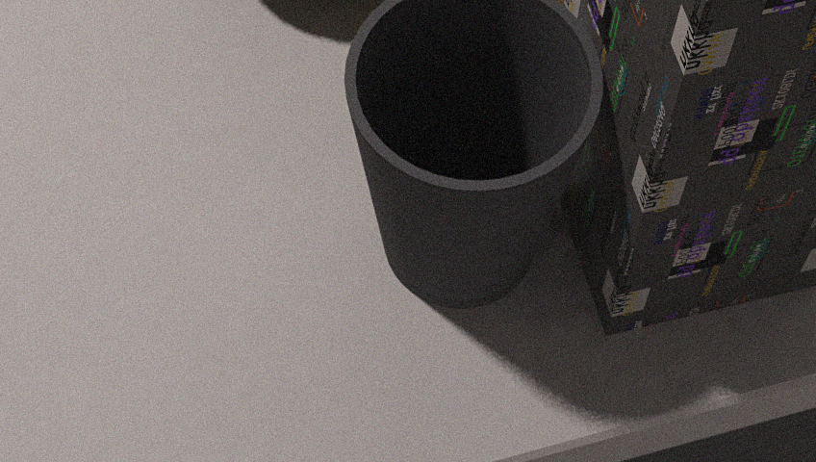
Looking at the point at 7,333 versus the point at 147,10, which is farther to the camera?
the point at 147,10

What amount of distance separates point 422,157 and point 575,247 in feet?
0.185

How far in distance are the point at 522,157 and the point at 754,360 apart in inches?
3.72

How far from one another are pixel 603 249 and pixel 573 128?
45mm

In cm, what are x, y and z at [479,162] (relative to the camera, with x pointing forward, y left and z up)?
(50.6, -2.3, 2.2)

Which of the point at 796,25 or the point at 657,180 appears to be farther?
the point at 657,180

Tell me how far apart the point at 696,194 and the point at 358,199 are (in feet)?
0.432

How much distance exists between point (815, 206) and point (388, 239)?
0.404ft

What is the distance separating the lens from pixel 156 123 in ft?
1.727

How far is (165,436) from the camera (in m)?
0.476

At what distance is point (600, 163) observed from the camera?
1.481 feet

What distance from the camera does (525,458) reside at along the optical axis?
476mm

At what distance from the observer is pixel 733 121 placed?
0.389 metres

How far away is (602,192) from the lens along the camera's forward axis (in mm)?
457

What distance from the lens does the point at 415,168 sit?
1.349 feet

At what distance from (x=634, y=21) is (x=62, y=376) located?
0.209m

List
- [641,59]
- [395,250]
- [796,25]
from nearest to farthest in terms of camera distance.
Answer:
[796,25] → [641,59] → [395,250]

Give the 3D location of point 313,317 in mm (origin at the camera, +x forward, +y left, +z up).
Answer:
(495, 29, -27)

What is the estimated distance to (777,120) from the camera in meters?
0.394

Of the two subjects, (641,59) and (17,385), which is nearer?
(641,59)

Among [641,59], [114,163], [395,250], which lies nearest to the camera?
[641,59]

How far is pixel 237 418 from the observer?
47.9 centimetres

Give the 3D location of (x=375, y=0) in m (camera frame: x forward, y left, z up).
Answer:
(0.550, 0.011, 0.079)
